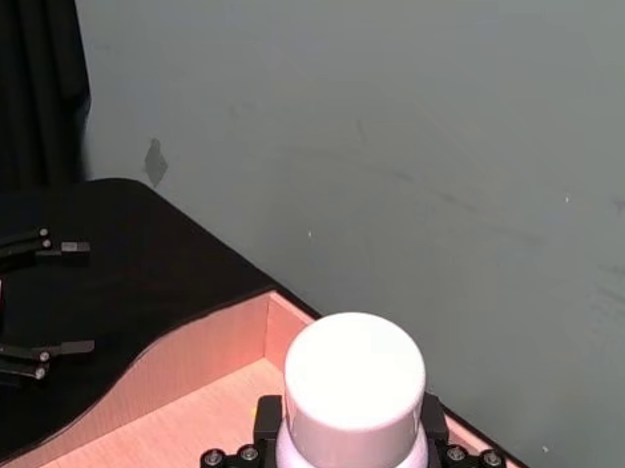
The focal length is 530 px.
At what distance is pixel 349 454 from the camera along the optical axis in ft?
0.389

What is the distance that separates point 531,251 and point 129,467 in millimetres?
294

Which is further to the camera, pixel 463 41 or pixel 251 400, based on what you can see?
pixel 463 41

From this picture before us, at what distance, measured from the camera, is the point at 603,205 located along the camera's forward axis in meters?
0.328

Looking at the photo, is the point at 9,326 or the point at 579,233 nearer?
the point at 579,233

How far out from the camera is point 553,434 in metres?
0.394

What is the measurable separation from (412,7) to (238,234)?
0.358 meters

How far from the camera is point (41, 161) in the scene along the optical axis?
90.3 centimetres

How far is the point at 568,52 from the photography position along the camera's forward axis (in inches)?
12.68

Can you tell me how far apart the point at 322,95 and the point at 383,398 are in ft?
1.339

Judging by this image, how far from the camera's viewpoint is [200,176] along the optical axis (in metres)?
0.695

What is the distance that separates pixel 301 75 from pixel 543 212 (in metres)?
0.264

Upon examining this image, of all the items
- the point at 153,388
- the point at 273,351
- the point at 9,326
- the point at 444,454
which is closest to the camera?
the point at 444,454

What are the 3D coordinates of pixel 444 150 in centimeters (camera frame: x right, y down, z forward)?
(10.3, -6.5, 40.7)

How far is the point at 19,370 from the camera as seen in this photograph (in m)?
0.289

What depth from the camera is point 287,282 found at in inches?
23.92

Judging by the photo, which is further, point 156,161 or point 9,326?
point 156,161

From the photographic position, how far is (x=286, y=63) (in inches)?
20.35

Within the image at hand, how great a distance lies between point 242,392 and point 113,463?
0.085 m

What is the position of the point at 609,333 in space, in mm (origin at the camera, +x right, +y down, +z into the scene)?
(200, 67, 344)

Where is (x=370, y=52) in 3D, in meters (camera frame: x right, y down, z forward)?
(0.048, -0.151, 0.438)

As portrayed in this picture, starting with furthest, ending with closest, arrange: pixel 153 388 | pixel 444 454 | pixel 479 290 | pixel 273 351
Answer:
pixel 479 290 > pixel 273 351 > pixel 153 388 > pixel 444 454

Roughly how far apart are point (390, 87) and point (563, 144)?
150mm
